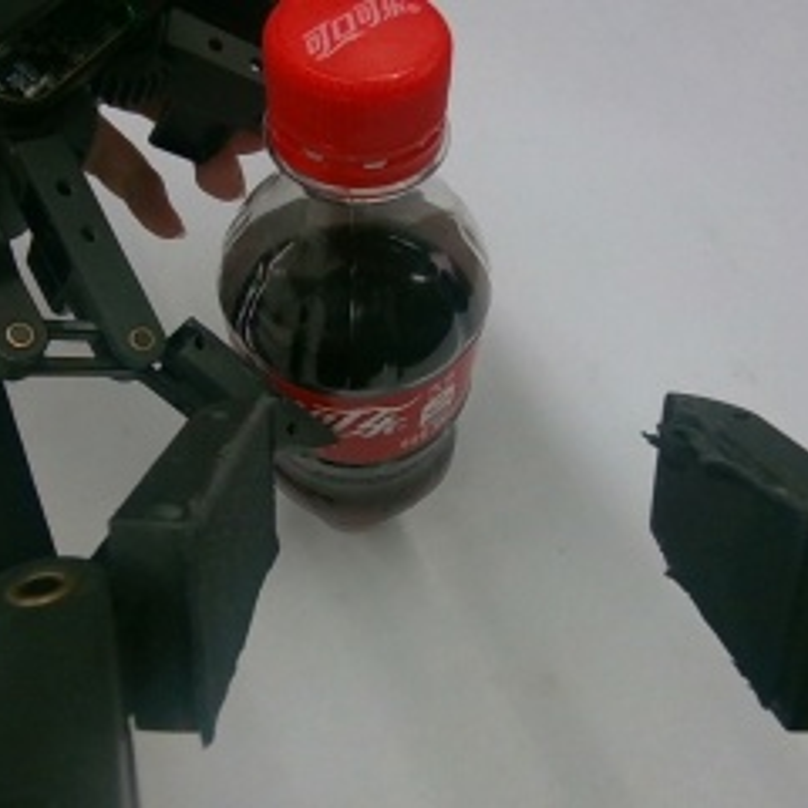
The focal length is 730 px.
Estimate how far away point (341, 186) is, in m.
0.123
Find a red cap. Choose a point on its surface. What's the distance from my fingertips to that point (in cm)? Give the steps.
Where the fingertips would meet: at (457, 446), depth ~ 11.2 cm
Red cap: at (355, 52), depth ~ 11.2 cm
Forward = object depth - fingertip depth = 11.2 - 11.2 = 0.0 cm
Right of the fingertips ~ -1.6 cm
Down from the fingertips ~ -6.0 cm
Distance = sqrt(forward**2 + right**2 + down**2) = sqrt(0.0**2 + (-1.6)**2 + (-6.0)**2) = 6.2 cm
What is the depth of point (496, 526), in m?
0.275
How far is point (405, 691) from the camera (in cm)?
24.8
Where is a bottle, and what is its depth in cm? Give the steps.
Position in the image: (355, 287)
Edges: (223, 264), (486, 264)
Apparent span = 486 - 223 = 263 px
True span ~ 5.7 cm
Depth = focal length * true span / apparent span = 730 * 5.7 / 263 = 15.8 cm
